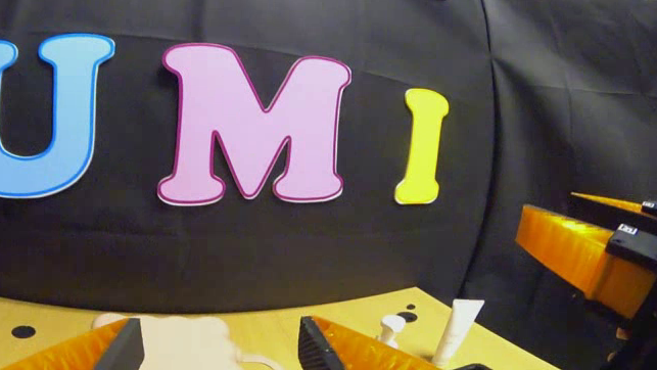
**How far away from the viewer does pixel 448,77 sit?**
838 millimeters.

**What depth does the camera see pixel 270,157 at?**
583 millimeters.

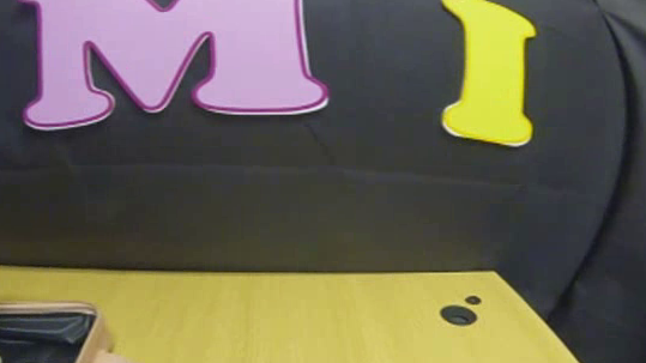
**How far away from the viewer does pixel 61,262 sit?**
459 millimeters.

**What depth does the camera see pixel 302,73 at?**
407 millimeters.

